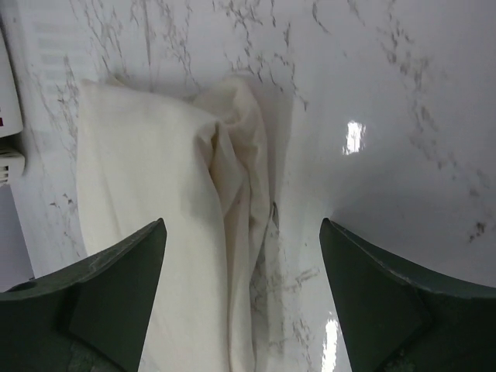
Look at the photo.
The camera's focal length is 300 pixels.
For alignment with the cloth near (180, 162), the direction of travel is left.
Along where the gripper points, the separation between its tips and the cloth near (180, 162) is 2.7cm.
